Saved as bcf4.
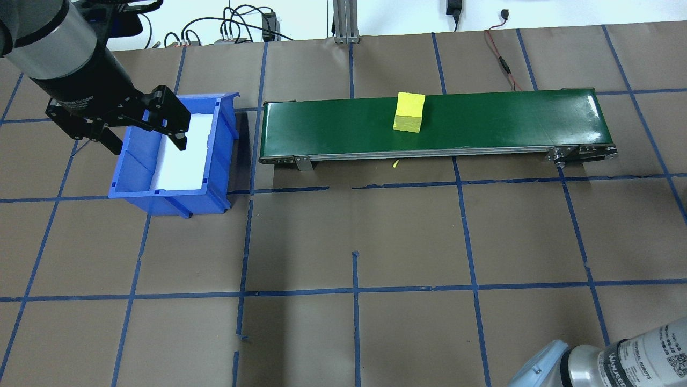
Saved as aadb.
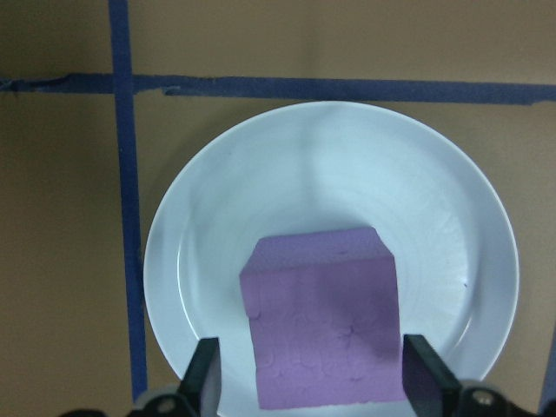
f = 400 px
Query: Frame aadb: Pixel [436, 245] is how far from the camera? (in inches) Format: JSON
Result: {"answer_in": 8.2}
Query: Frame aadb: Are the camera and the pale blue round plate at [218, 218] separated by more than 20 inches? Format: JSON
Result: {"answer": false}
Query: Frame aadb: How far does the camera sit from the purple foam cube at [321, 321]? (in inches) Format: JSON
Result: {"answer_in": 6.2}
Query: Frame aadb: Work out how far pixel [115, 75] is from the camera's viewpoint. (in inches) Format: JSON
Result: {"answer_in": 8.0}
